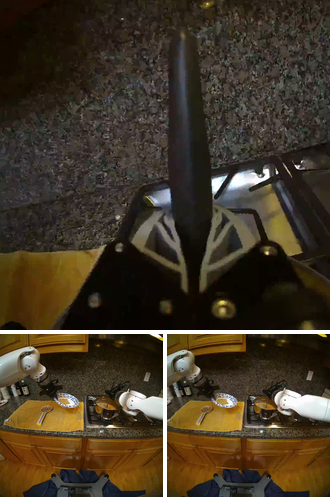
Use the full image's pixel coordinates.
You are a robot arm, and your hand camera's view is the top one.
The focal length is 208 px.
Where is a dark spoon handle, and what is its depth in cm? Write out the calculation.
Pixel: (186, 123)
Edges: (167, 162), (210, 160)
Span in the image = sqrt((210 - 167)**2 + (162 - 160)**2) = 43 px
Actual span ~ 2.1 cm
Distance = focal length * actual span / span in the image = 208 * 2.1 / 43 = 10.2 cm
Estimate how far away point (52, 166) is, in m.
0.516
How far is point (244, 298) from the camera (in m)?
0.056
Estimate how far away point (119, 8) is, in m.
0.366
